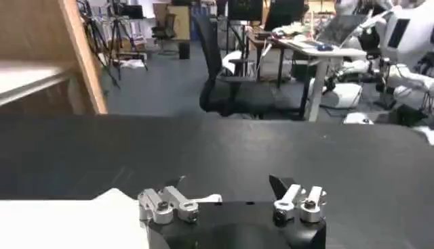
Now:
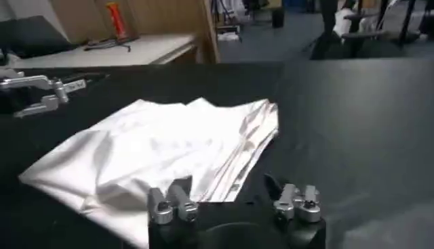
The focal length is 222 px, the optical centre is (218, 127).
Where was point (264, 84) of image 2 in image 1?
[91, 149]
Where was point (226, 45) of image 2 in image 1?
[131, 73]
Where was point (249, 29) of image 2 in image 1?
[156, 58]
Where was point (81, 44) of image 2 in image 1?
out of view
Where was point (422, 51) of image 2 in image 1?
[293, 91]
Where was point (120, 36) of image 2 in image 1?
out of view
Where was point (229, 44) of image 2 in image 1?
[134, 71]
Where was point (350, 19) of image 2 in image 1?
[234, 63]
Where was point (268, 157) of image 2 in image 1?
out of view
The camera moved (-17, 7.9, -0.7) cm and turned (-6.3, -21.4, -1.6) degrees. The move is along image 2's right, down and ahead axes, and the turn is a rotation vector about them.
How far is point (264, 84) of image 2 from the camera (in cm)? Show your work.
Same point in image 1: (91, 149)
Lens distortion: small
Without the rotation = (91, 149) rotated by (6.3, 21.4, 1.6) degrees = (185, 121)
Parallax in x = 185 - 264 = -79 px
Pixels from centre = 185 - 218 = -33 px
Depth = (focal length * move right - pixels from centre * move ahead) / parallax = (222 * (-17) - (-33) * (-0.7)) / (-79) = (-3774 - 23.1) / (-79) = -3797.1 / (-79) = 48.1 cm
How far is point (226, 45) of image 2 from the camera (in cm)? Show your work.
Same point in image 1: (131, 73)
Lens distortion: small
Without the rotation = (131, 73) rotated by (6.3, 21.4, 1.6) degrees = (219, 50)
Parallax in x = 219 - 226 = -7 px, too small to triangulate
Estimated depth ~ 437.0 cm
